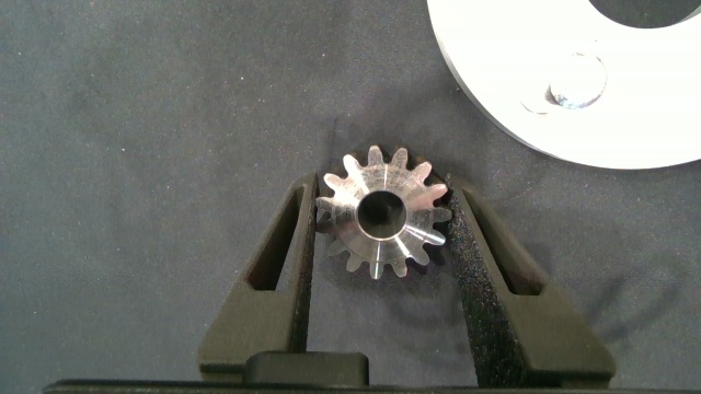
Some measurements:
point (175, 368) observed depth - 0.152m.
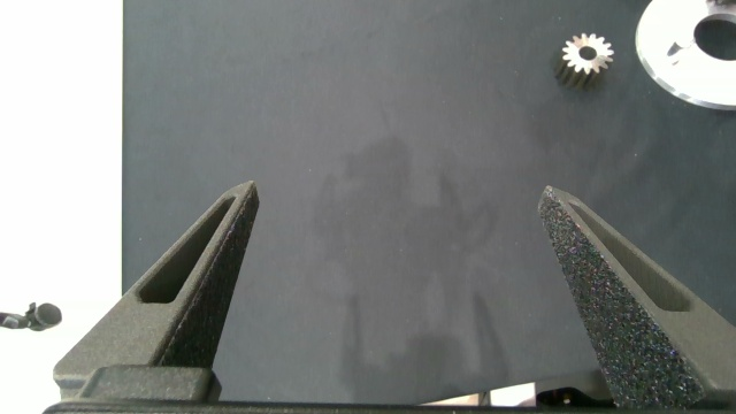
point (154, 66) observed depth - 0.421m.
